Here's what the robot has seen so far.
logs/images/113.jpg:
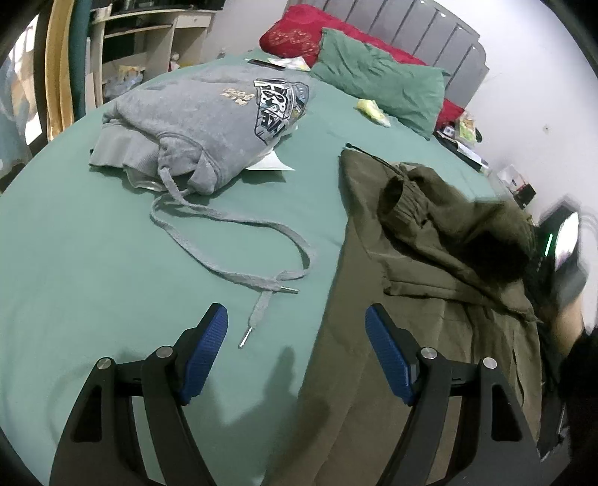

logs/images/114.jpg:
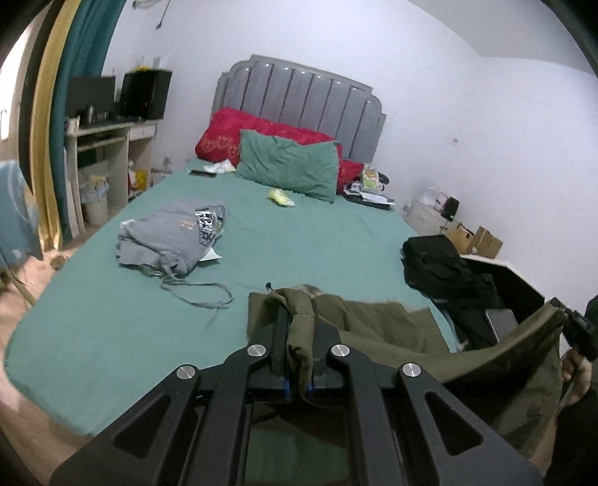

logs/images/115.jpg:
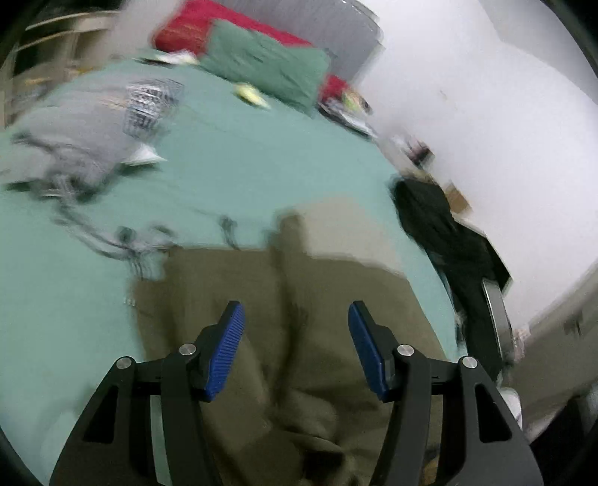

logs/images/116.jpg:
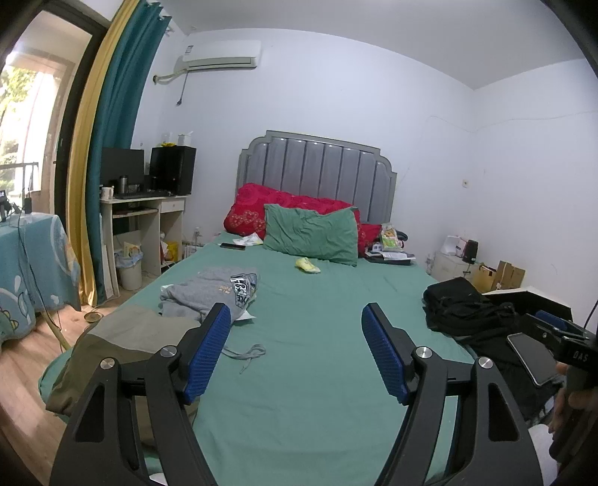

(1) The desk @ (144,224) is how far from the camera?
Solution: 62.4 inches
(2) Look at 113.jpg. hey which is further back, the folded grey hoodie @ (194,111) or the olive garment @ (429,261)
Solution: The olive garment
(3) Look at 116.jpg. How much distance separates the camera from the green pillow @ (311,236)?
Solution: 54.3 inches
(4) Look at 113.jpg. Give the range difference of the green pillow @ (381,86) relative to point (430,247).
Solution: 18.6 inches
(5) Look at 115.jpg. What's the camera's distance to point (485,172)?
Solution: 61.9 inches
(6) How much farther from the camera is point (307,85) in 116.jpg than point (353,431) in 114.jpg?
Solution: 65.7 inches
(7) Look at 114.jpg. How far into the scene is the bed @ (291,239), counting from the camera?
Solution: 32.1 inches
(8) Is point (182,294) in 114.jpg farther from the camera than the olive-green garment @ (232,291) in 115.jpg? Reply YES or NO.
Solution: YES
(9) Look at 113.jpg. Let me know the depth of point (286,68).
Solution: 31.1 inches
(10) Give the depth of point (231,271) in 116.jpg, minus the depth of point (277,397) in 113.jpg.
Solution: 23.1 inches
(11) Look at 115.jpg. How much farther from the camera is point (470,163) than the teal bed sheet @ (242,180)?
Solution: 51.3 inches
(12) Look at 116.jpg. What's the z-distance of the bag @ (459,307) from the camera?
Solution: 27.3 inches
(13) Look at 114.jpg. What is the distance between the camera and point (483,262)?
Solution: 39.3 inches
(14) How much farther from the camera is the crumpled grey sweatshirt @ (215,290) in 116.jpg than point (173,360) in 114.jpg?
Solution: 11.9 inches
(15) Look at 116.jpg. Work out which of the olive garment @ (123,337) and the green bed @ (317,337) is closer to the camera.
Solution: The olive garment
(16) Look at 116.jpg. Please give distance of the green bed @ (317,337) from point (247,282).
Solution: 11.1 inches
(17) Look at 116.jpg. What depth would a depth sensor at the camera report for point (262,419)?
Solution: 13.2 inches
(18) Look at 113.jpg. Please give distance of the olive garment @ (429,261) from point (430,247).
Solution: 0.8 inches
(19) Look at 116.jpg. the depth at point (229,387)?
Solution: 15.8 inches
